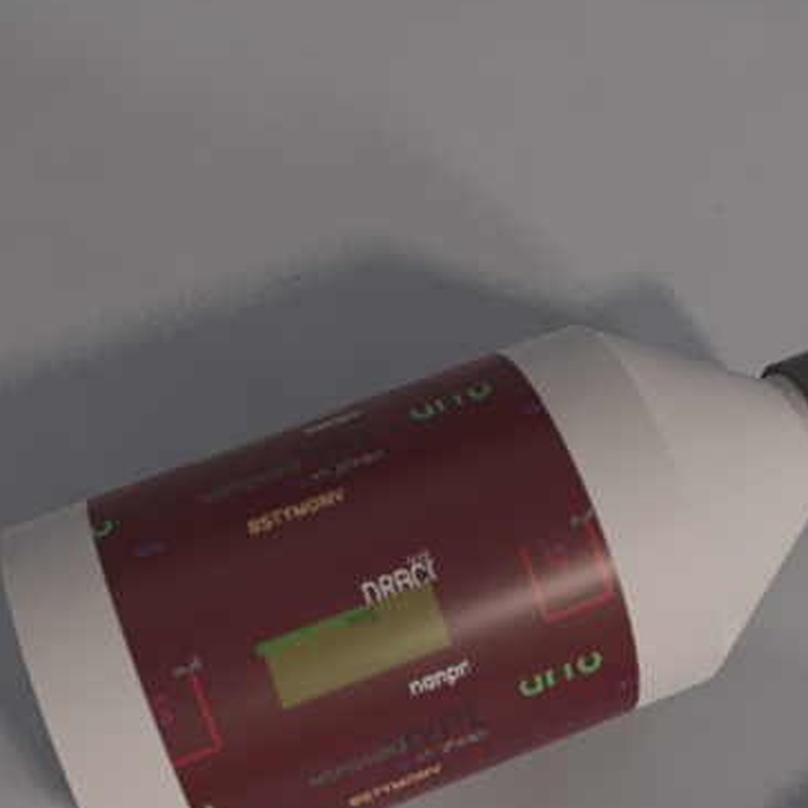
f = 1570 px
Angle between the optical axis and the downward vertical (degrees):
25
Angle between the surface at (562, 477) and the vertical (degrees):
87
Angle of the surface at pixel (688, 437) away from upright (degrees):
55
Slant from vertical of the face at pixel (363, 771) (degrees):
26
